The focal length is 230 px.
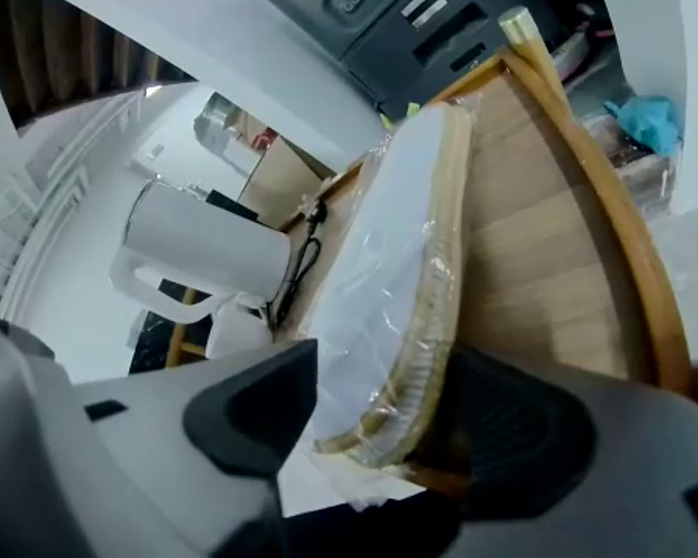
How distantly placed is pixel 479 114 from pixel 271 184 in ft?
2.566

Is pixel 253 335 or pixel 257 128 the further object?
pixel 257 128

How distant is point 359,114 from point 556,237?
2.838ft

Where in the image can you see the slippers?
[390, 287]

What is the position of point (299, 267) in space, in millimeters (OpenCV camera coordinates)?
(-69, -15, 332)

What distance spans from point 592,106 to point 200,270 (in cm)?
91.0

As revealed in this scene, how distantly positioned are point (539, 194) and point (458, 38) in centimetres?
60.0

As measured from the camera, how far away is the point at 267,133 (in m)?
1.037

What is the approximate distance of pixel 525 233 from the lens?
0.098 meters

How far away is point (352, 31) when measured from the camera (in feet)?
1.270

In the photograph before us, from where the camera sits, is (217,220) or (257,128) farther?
(257,128)

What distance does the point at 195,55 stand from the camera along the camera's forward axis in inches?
15.30

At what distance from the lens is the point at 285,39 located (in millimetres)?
554

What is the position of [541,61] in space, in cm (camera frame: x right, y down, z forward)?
(13.6, -15.3, 8.9)

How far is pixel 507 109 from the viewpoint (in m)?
0.118

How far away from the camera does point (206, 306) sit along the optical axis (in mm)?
347

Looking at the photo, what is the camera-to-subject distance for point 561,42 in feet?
0.855

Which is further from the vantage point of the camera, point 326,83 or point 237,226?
point 326,83
